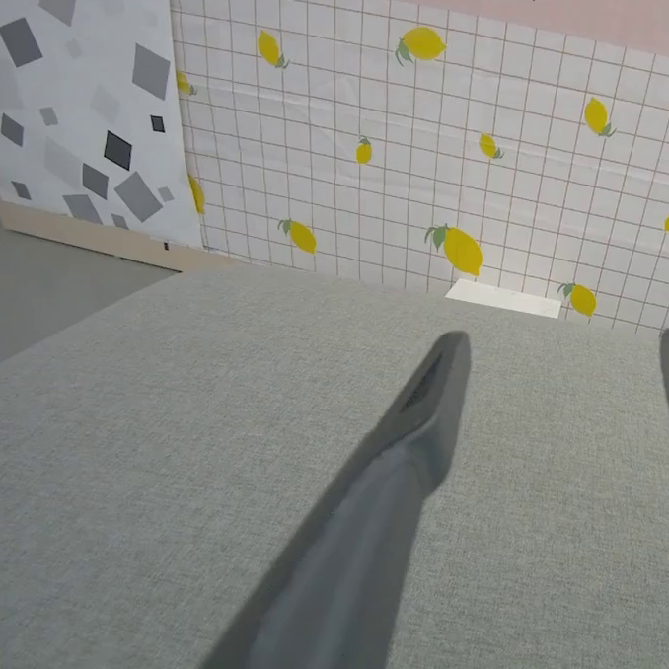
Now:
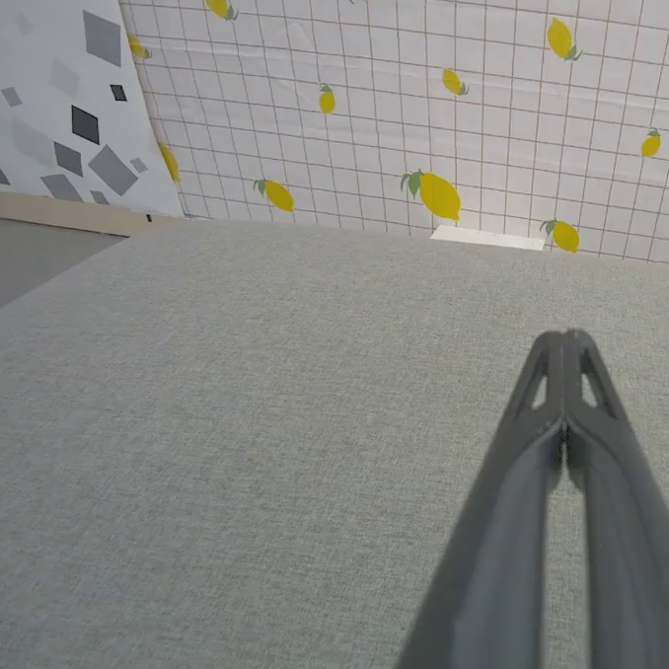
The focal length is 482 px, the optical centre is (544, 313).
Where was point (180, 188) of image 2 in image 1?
[203, 221]
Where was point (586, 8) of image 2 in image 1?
[623, 91]
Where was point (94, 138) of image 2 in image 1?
[124, 164]
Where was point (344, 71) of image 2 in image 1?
[385, 126]
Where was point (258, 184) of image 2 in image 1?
[283, 223]
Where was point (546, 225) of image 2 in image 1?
[564, 287]
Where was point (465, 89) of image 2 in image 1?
[500, 153]
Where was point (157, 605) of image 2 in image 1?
out of view
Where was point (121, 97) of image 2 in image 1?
[160, 128]
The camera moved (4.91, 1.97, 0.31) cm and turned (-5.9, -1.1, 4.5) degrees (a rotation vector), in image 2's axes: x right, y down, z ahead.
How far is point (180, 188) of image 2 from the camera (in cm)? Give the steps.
Match in image 1: (203, 221)
Lens distortion: too large to triangulate
Depth by eye ≈ 101.8 cm
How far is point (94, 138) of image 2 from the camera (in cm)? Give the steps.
Match in image 1: (124, 164)
Lens distortion: too large to triangulate
Depth by eye ≈ 97.0 cm
